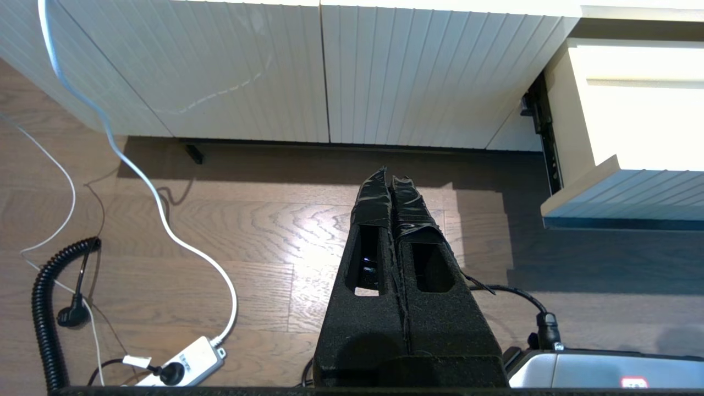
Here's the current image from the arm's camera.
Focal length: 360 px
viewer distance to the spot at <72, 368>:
68.0 centimeters
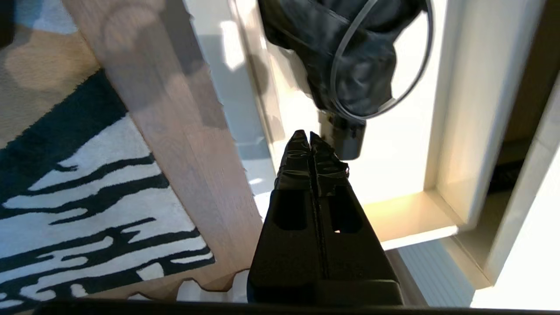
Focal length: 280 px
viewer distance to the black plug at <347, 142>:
26.4 centimeters
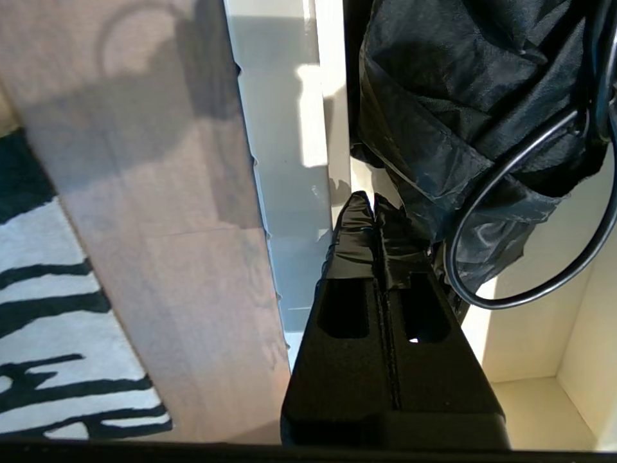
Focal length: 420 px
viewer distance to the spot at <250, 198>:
56.4 centimeters
